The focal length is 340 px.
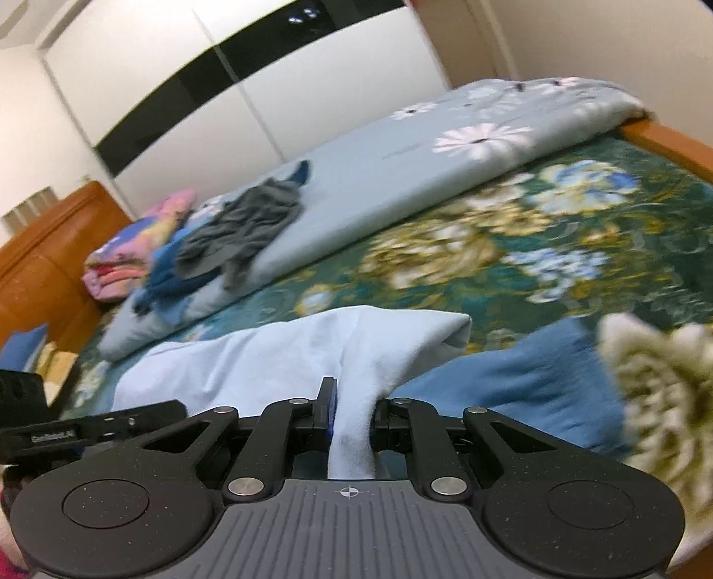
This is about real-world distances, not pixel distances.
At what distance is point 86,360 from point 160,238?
0.64 metres

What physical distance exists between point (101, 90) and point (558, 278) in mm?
2513

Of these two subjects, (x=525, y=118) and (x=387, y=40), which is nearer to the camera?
(x=525, y=118)

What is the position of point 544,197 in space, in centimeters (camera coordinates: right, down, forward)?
(29.9, -15.1, 47.5)

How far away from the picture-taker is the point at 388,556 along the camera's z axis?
3.7 centimetres

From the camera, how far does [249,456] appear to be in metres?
0.06

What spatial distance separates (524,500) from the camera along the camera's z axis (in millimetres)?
45

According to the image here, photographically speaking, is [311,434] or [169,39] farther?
[169,39]

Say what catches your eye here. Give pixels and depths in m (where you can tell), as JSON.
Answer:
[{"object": "bed", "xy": [444, 278], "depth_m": 0.443}, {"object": "shirt", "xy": [307, 356]}, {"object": "grey garment", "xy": [247, 228], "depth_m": 0.774}, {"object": "blue cloth", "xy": [513, 374], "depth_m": 0.234}, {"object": "headboard", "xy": [37, 269]}]

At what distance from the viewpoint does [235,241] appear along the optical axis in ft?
2.42

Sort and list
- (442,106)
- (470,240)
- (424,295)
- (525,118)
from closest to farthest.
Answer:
1. (424,295)
2. (470,240)
3. (525,118)
4. (442,106)

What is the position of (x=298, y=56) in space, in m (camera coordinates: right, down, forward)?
(-0.306, -1.281, 1.537)

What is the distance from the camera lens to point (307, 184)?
37.55 inches

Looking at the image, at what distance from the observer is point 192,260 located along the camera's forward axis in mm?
736

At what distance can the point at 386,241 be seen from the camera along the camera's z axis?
589mm

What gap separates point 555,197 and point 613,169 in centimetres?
14.5

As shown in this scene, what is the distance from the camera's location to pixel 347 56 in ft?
5.10

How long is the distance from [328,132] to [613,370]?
187.6 centimetres
